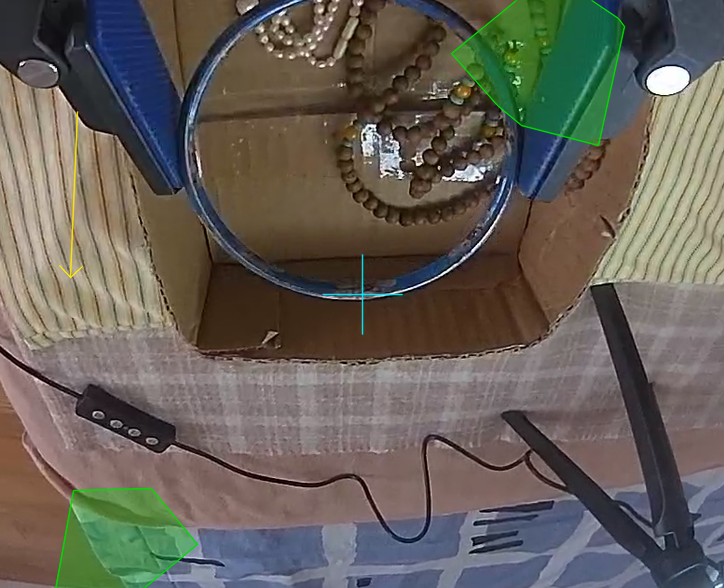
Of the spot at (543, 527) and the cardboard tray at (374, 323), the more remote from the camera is the spot at (543, 527).
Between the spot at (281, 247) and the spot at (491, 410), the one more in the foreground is the spot at (281, 247).
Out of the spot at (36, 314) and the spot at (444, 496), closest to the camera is the spot at (36, 314).
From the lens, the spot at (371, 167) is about 24.3 centimeters away.
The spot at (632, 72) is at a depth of 7.7 centimeters.
